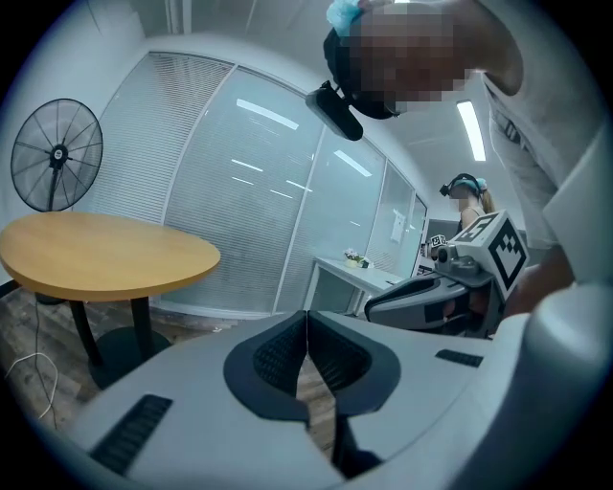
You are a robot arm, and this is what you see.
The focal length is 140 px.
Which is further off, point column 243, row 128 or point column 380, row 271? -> point column 380, row 271
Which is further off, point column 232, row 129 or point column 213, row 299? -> point column 213, row 299
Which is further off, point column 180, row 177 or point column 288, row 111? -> point column 288, row 111
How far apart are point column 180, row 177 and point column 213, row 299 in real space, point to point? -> about 1035 mm
